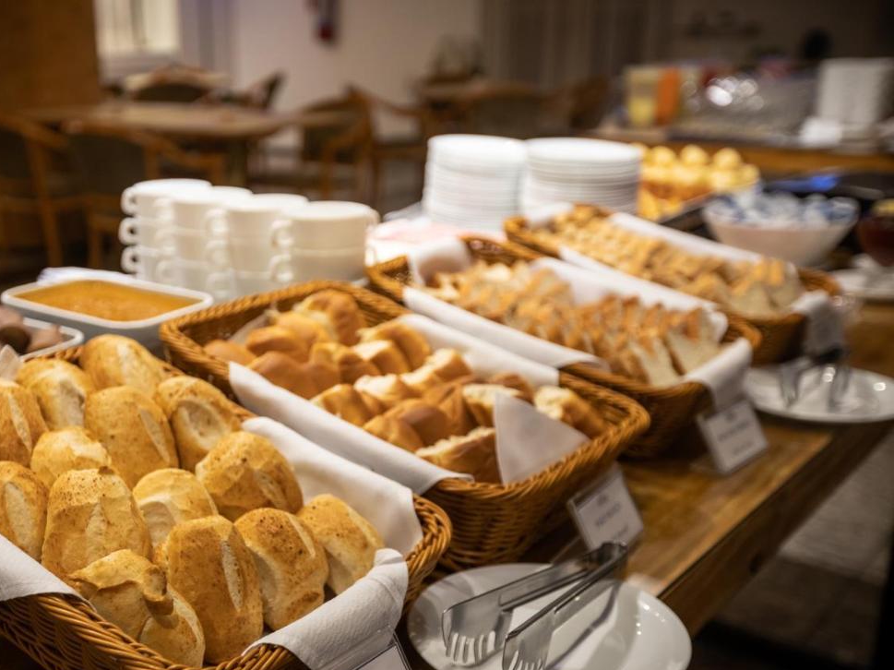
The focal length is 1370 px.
**For this photo, is the white oval plate at (578, 651) or the wicker bread basket at (114, 655) closer to the camera?**
The wicker bread basket.

**How far away from the viewer does the metal serving tong at (534, 634) sit? [mm] No need to be exact.**
1150 millimeters.

